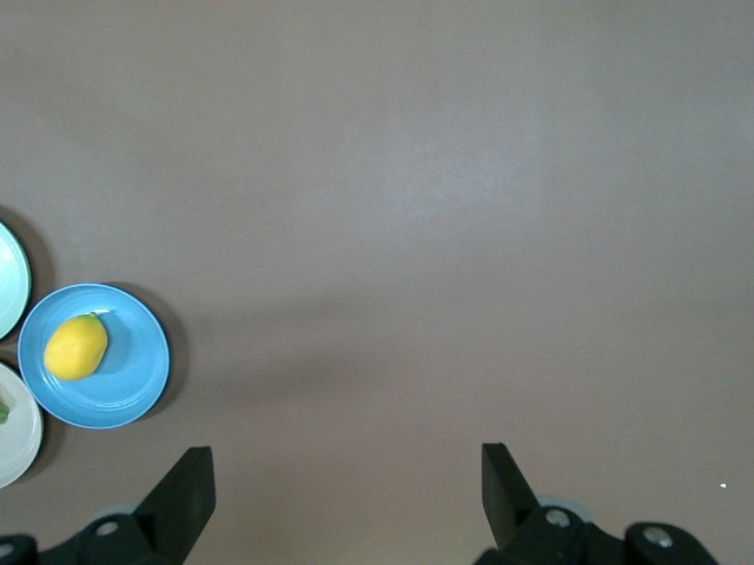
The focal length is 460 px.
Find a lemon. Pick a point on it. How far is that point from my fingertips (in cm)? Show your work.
Where the fingertips would meet: pixel (349, 450), depth ≈ 16.4 cm
Lemon: pixel (77, 346), depth ≈ 56.4 cm
Forward = object depth - fingertip depth = 56.4 - 16.4 = 40.0 cm
Right of the fingertips ≈ -36.7 cm
Down from the fingertips ≈ 1.8 cm
Straight-line distance = √(forward² + right² + down²) = √(40.0² + (-36.7)² + 1.8²) = 54.3 cm
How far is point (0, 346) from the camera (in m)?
0.617
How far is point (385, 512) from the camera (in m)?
0.652
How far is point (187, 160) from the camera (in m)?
0.591
